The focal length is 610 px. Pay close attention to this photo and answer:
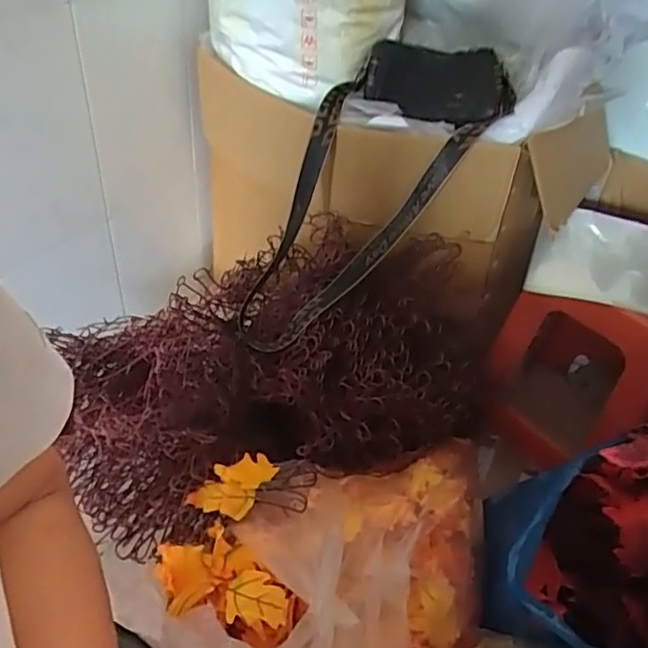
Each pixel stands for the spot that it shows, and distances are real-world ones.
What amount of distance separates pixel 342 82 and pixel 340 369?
0.480 m

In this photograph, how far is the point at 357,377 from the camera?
3.408 feet

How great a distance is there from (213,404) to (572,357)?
891 mm

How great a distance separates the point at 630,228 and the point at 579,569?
63.6cm

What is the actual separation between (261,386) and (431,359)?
1.001 feet

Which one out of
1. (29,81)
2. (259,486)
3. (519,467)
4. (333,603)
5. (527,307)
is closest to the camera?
(333,603)

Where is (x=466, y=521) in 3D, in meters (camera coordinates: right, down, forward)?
(0.215, 0.298, 0.927)

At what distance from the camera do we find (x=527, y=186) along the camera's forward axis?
106.8cm

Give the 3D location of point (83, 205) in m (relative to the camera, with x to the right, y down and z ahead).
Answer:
(-0.514, -0.253, 1.311)

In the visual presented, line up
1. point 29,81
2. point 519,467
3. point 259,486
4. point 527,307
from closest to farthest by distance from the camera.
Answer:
1. point 259,486
2. point 527,307
3. point 29,81
4. point 519,467

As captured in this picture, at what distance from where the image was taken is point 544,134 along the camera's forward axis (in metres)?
0.965

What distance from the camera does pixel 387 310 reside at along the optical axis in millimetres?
1080

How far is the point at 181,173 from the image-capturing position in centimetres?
134.2

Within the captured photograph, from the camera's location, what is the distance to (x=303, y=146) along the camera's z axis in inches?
41.67

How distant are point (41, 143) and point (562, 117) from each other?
98.5cm

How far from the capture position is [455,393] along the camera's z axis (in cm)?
98.5

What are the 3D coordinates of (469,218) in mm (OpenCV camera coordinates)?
(240, -175, 1016)

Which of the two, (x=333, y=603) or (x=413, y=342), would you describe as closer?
(x=333, y=603)

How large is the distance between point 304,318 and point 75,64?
23.82 inches

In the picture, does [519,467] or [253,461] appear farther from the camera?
[519,467]

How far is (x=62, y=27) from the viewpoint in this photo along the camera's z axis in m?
1.041

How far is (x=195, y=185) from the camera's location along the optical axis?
1353 mm

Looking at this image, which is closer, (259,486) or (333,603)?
(333,603)
